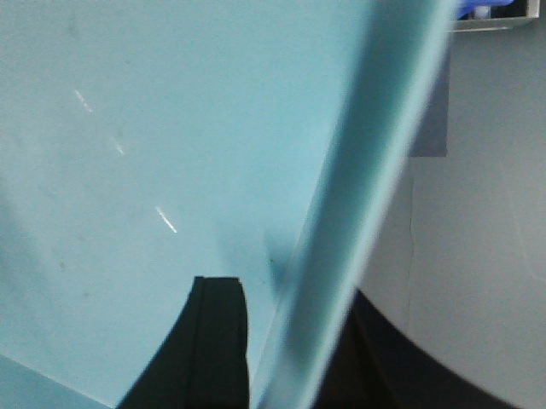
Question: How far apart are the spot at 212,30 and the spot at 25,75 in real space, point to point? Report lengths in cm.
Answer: Straight line: 8.2 centimeters.

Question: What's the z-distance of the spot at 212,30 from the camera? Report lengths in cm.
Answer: Approximately 15.1 centimeters.

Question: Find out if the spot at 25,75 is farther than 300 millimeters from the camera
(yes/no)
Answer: no

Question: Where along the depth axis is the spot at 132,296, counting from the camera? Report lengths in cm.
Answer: 19.2 centimeters, roughly.

